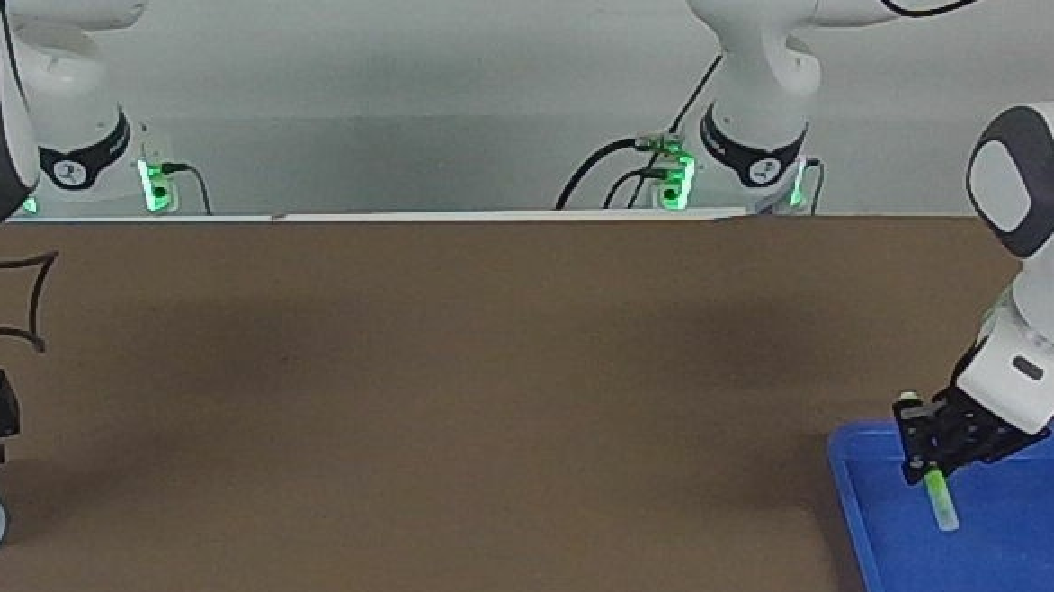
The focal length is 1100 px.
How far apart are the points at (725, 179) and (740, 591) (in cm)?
58.0
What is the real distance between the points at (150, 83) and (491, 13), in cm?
57.5
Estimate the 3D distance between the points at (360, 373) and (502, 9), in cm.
90.1
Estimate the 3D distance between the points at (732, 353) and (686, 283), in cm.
10.5
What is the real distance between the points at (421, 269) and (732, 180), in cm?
42.0
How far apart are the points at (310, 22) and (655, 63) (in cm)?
57.6
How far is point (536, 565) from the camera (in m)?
0.993
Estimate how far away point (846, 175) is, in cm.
205.3
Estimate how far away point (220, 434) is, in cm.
107.1
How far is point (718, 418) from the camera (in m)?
1.095
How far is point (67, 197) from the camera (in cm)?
131.7
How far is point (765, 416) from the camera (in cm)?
109.5
